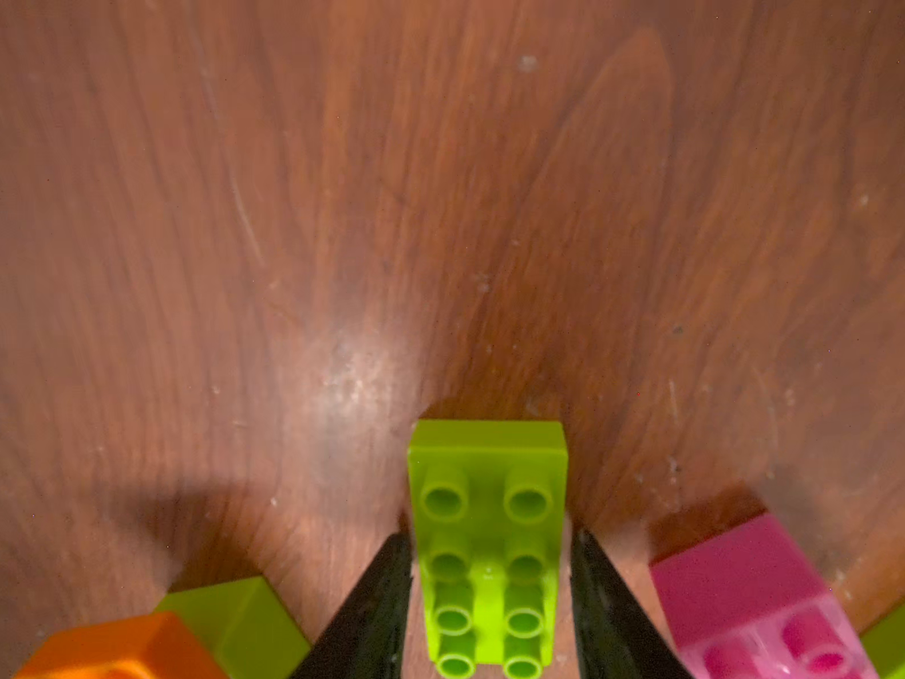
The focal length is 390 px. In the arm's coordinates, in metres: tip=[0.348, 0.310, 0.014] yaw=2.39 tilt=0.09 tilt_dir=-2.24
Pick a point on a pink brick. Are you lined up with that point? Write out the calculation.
Pink brick: pixel (758, 621)
Spot straight below the gripper: (499, 558)
Error right in the picture ~ 0.052 m
Error up in the picture ~ 0.006 m (measured parallel to the ground, though from here the point appears below the landing spot)
Picture right, in the arm's axes = (cos(yaw), sin(yaw)) = (cos(2.39), sin(2.39)) = (-0.731, 0.683)
Picture up, in the arm's axes = (-sin(yaw), cos(yaw)) = (-0.683, -0.731)
Move = error right * picture right + error up * picture up = 0.052 * (-0.731, 0.683) + 0.006 * (-0.683, -0.731) = (-0.042, 0.031) m
New position = tip + move = (0.348, 0.310) + (-0.042, 0.031) = (0.306, 0.341) m
Length of the move = sqrt((-0.042)**2 + 0.031**2) = 0.052 m
Lined up (within 0.02 m)? 0.052 >= 0.02, so no
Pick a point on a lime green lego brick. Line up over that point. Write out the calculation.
Lime green lego brick: pixel (486, 468)
Spot straight below the gripper: (499, 558)
Error right in the picture ~ -0.003 m
Error up in the picture ~ 0.033 m
Picture right, in the arm's axes = (cos(yaw), sin(yaw)) = (cos(2.39), sin(2.39)) = (-0.731, 0.683)
Picture up, in the arm's axes = (-sin(yaw), cos(yaw)) = (-0.683, -0.731)
Move = error right * picture right + error up * picture up = -0.003 * (-0.731, 0.683) + 0.033 * (-0.683, -0.731) = (-0.020, -0.026) m
New position = tip + move = (0.348, 0.310) + (-0.020, -0.026) = (0.328, 0.284) m
Length of the move = sqrt((-0.020)**2 + (-0.026)**2) = 0.033 m
Lined up to begin with (within 0.02 m)? 0.033 >= 0.02, so no
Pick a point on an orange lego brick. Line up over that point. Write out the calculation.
Orange lego brick: pixel (135, 652)
Spot straight below the gripper: (499, 558)
Error right in the picture ~ -0.070 m
Error up in the picture ~ 0.002 m
Picture right, in the arm's axes = (cos(yaw), sin(yaw)) = (cos(2.39), sin(2.39)) = (-0.731, 0.683)
Picture up, in the arm's axes = (-sin(yaw), cos(yaw)) = (-0.683, -0.731)
Move = error right * picture right + error up * picture up = -0.070 * (-0.731, 0.683) + 0.002 * (-0.683, -0.731) = (0.050, -0.049) m
New position = tip + move = (0.348, 0.310) + (0.050, -0.049) = (0.398, 0.261) m
Length of the move = sqrt(0.050**2 + (-0.049)**2) = 0.070 m
Lined up to begin with (within 0.02 m)? 0.070 >= 0.02, so no
